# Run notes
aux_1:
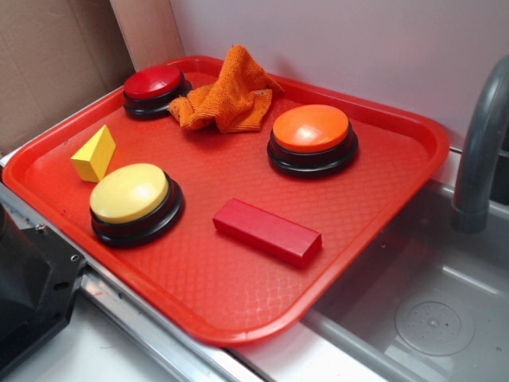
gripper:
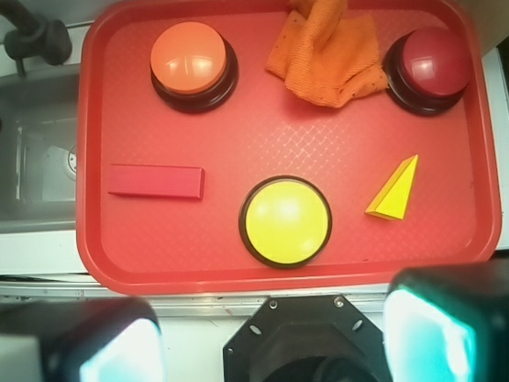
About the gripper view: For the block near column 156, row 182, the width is 2.9 centimetres.
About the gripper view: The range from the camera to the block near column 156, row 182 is 28.2 centimetres.
